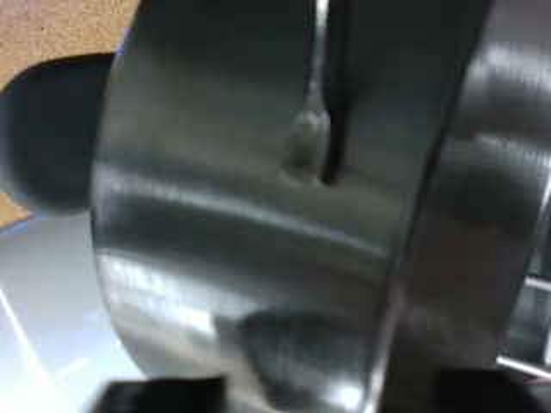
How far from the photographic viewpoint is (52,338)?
5.63 inches

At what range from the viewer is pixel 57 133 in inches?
4.91

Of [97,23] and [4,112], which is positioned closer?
[4,112]

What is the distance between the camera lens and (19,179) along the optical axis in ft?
0.40

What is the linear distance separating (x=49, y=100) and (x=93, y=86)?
0.01m

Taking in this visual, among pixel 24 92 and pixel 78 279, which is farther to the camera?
pixel 78 279

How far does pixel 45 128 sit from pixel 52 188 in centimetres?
1.4

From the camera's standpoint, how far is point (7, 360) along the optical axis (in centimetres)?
14.1

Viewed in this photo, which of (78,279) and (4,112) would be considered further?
(78,279)

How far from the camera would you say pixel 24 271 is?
146 millimetres

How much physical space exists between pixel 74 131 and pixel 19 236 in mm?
45

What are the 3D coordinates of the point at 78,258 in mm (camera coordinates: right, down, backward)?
(-59, 15, -151)

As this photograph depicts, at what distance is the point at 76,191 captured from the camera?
0.13 m

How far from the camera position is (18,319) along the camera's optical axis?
141 millimetres

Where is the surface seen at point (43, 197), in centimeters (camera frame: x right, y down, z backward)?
(-5.7, -0.2, -12.6)

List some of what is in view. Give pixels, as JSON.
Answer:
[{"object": "steel bowl", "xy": [276, 207]}]

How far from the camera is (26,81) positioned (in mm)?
119
